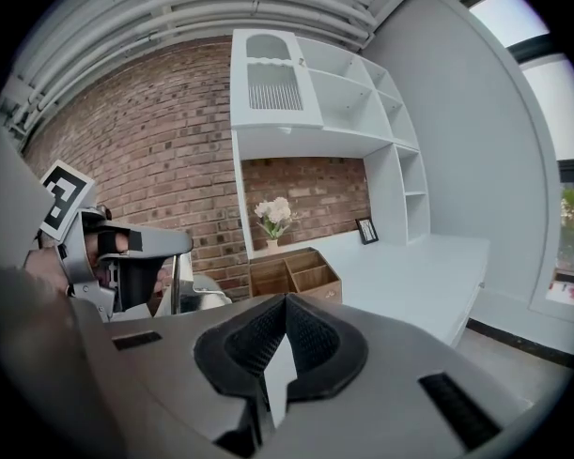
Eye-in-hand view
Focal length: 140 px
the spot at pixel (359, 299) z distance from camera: 0.321 m.
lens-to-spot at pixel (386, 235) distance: 0.697 m.
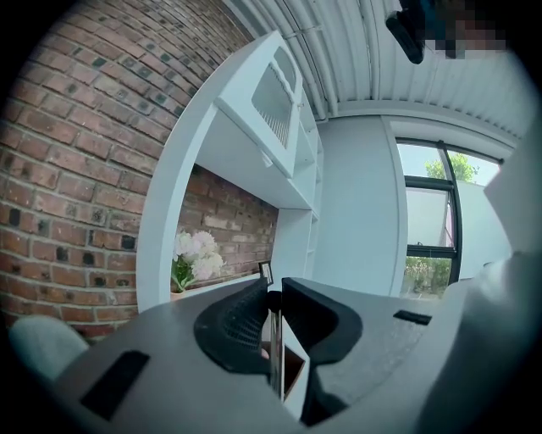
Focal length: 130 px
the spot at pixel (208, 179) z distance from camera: 0.485 m.
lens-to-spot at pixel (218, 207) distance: 0.546 m.
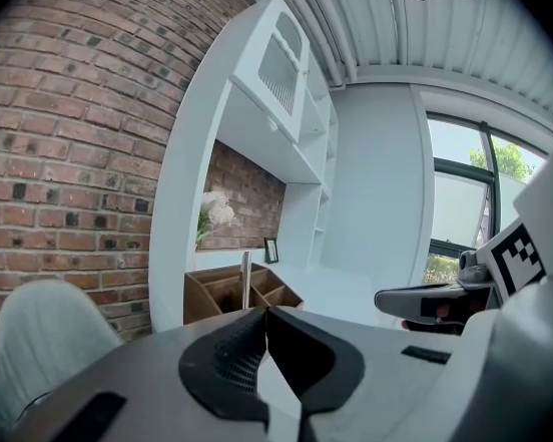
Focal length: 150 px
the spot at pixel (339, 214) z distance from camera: 1.117 m.
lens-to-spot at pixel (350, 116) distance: 1.269 m.
